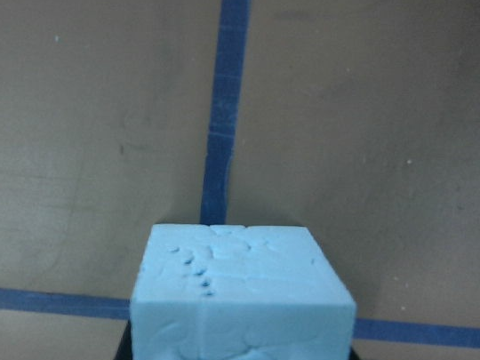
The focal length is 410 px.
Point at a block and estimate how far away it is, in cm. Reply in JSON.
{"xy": [244, 312], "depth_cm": 10.6}
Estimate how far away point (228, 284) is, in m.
0.11
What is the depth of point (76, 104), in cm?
15.1
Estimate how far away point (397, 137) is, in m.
0.15
